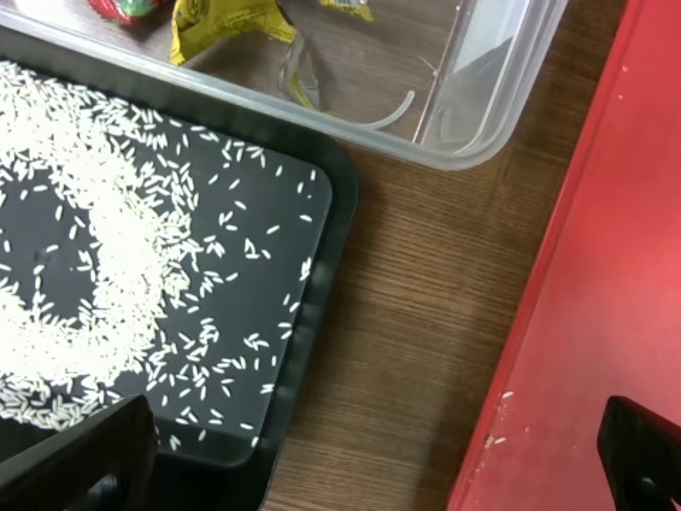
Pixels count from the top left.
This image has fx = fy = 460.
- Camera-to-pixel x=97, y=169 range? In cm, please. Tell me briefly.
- The camera depth at pixel x=97, y=169 is 22.5 centimetres.
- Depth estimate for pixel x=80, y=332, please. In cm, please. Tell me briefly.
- The photo places pixel x=80, y=332 at a depth of 23.4 centimetres.
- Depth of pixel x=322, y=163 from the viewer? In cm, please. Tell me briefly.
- The camera sees pixel x=322, y=163 at a depth of 22.8 centimetres.
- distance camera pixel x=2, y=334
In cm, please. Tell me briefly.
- Pixel x=2, y=334 lies at roughly 23.2 centimetres from the camera.
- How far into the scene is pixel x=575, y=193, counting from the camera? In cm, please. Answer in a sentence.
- From the look of it, pixel x=575, y=193 is 23.7 centimetres from the camera.
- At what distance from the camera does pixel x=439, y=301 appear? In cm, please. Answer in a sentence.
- Seen from the camera, pixel x=439, y=301 lies at a depth of 24.3 centimetres.
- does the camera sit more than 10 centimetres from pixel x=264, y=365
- yes
